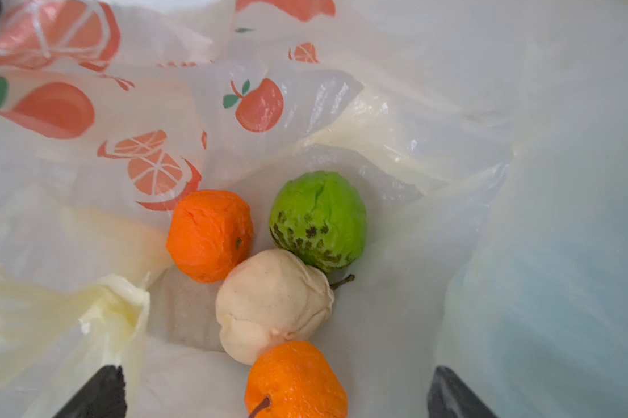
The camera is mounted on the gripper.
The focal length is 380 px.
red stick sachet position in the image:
not in the image
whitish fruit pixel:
(274, 312)
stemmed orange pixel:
(297, 400)
